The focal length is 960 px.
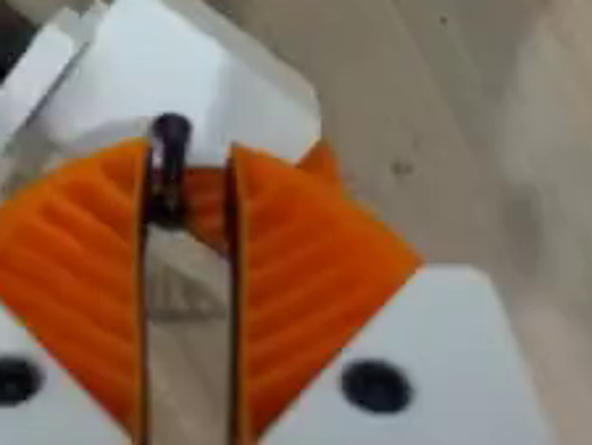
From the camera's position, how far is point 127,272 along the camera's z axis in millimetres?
142

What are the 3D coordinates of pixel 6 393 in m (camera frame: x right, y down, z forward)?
(-0.036, 0.021, 0.118)

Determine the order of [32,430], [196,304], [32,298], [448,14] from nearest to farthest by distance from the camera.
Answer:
[32,430], [32,298], [448,14], [196,304]

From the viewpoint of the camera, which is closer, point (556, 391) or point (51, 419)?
point (51, 419)

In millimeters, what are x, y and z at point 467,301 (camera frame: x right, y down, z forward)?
(23, 10, 138)

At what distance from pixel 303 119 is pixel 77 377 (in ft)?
0.33

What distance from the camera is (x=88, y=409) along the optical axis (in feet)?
0.37

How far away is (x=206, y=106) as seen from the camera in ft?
0.69

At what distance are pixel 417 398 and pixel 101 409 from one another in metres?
0.04

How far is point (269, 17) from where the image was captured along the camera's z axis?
0.36 meters

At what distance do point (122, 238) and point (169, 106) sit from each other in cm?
6.5

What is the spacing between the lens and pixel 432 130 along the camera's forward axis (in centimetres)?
38.0

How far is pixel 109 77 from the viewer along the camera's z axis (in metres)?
0.20

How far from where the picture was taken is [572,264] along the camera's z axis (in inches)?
15.72

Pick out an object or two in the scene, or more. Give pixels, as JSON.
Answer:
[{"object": "small black screw", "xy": [172, 167]}]

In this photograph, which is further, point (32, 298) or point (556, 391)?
point (556, 391)

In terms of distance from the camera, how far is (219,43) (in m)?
0.20

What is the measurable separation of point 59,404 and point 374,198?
0.29 m
